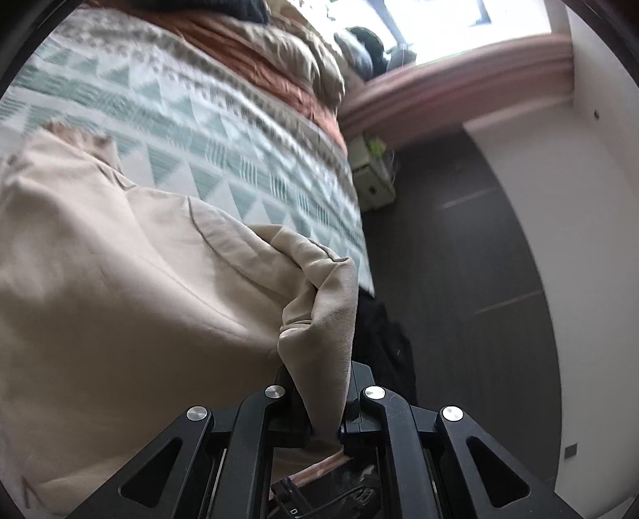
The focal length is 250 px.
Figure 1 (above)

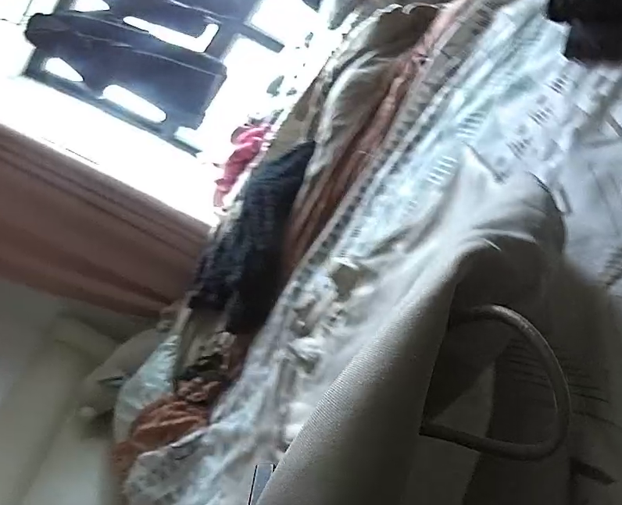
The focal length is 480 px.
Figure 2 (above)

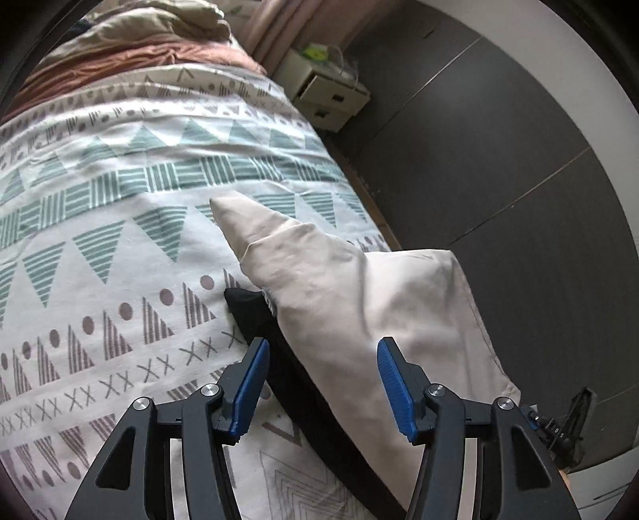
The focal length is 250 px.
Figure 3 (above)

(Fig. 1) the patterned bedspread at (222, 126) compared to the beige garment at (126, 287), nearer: The beige garment.
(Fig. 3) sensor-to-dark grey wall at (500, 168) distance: 0.78 m.
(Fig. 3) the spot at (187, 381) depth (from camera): 0.17 m.
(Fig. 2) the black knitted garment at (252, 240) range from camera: 1.20 m.
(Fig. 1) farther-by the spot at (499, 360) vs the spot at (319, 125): 0.26 m.
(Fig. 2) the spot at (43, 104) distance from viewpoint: 2.36 m.
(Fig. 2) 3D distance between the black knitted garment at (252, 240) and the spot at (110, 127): 1.82 m.
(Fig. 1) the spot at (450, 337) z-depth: 1.26 m.
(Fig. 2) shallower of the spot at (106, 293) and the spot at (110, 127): The spot at (106, 293).
